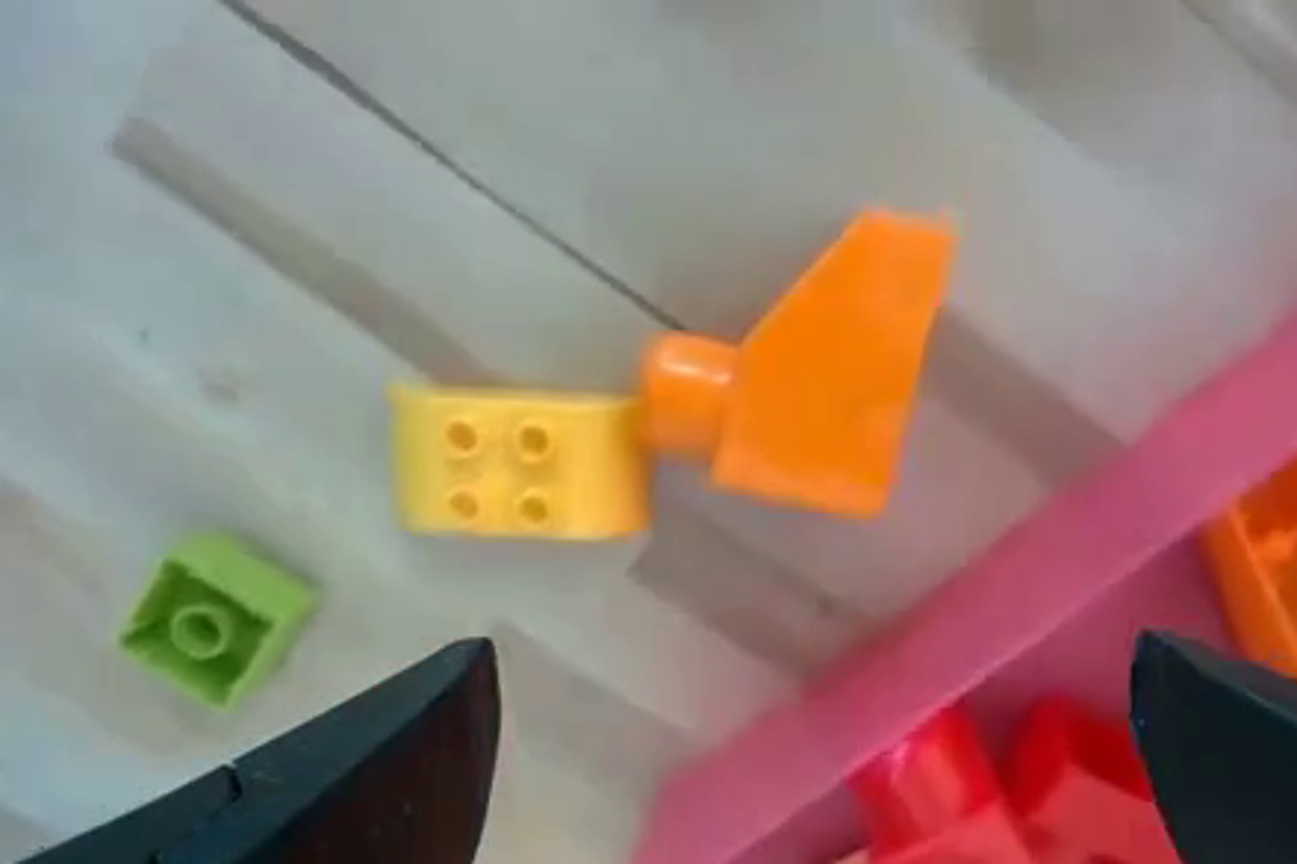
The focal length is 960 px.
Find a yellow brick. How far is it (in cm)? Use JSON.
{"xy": [517, 467], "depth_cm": 21.7}
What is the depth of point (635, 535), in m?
0.24
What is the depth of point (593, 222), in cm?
22.3
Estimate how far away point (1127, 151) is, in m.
0.22
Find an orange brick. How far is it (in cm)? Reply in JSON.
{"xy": [812, 373], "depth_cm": 20.0}
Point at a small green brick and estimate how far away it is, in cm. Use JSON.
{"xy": [219, 617], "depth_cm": 22.9}
